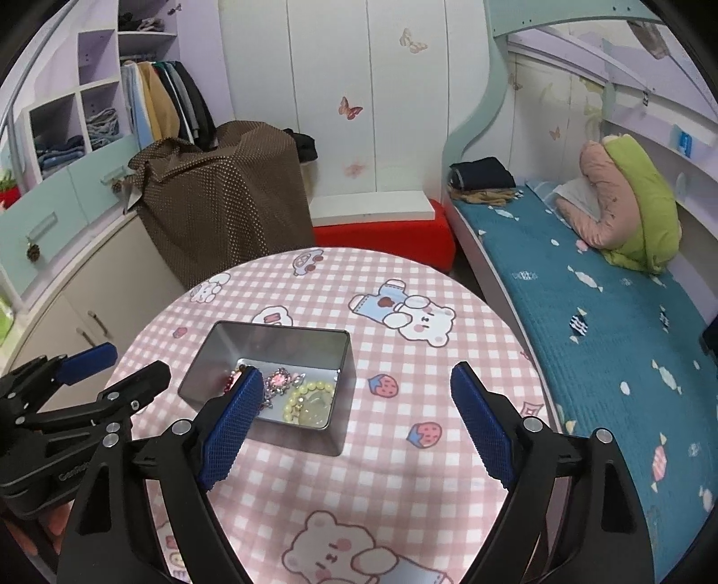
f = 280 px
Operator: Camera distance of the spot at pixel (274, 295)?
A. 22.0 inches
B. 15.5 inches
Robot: B.
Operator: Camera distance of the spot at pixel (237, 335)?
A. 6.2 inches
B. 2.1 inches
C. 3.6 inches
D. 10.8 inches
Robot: D.
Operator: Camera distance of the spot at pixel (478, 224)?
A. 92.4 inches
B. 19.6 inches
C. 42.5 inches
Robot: C.
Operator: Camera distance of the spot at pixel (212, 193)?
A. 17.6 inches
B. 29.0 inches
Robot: B.
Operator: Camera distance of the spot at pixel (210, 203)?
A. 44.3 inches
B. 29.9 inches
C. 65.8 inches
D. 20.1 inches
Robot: B.
